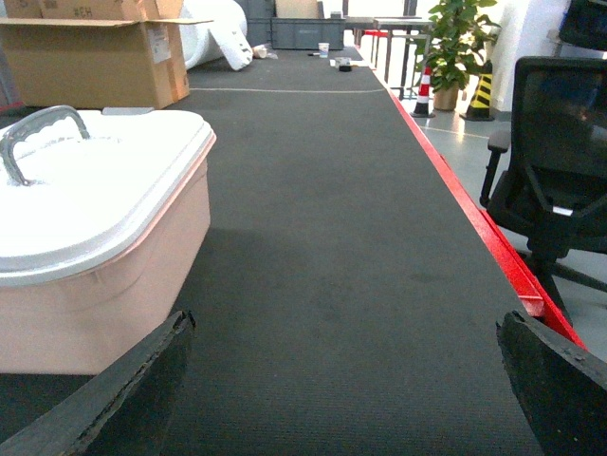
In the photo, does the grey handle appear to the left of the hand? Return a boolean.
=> true
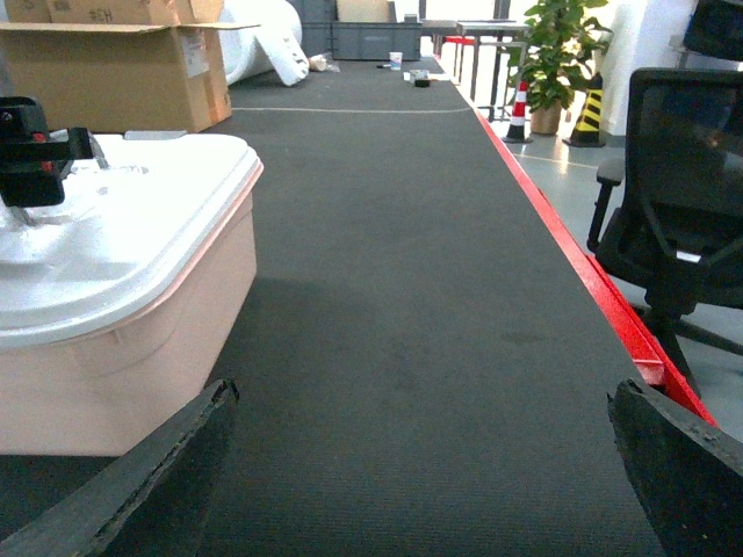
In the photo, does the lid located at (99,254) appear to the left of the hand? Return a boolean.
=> true
